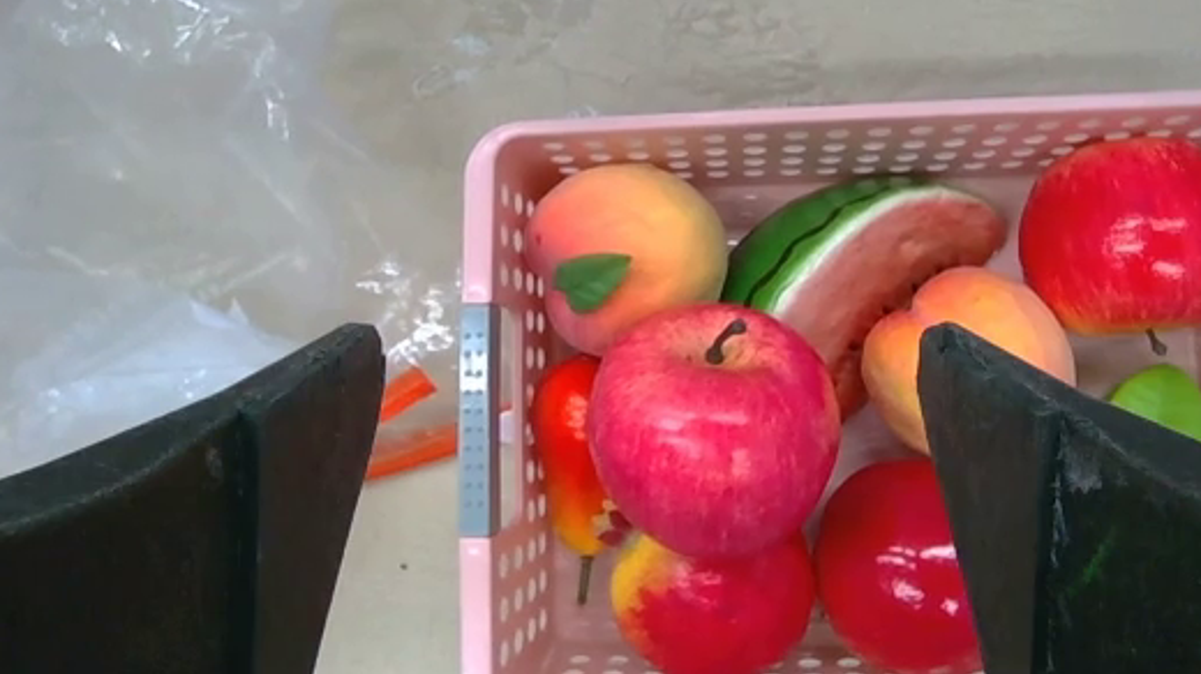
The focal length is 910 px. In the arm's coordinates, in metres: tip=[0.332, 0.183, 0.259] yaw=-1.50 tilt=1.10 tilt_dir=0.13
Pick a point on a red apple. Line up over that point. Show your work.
Red apple: at (714, 414)
Spot straight below the gripper: (699, 382)
Gap right in the image ≈ 0.004 m
Gap up in the image ≈ -0.009 m
Image right, in the arm's axes = (cos(yaw), sin(yaw)) = (cos(-1.50), sin(-1.50)) = (0.071, -0.997)
Image up, in the arm's axes = (-sin(yaw), cos(yaw)) = (0.997, 0.071)
Move = gap right * image right + gap up * image up = 0.004 * (0.071, -0.997) + (-0.009) * (0.997, 0.071) = (-0.009, -0.005) m
Target = tip + move = (0.332, 0.183) + (-0.009, -0.005) = (0.323, 0.178) m
Length of the move = sqrt((-0.009)^2 + (-0.005)^2) = 0.010 m
Lined up already (within 0.02 m)? 0.010 < 0.02, so yes
